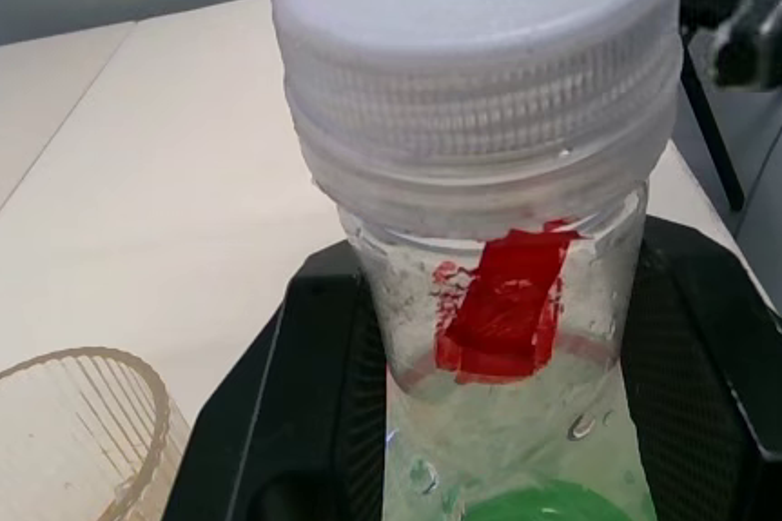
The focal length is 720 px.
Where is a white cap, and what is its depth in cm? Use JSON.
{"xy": [483, 51], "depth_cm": 5.4}
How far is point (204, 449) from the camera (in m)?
0.06
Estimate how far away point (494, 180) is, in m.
0.06
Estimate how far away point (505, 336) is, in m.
0.07
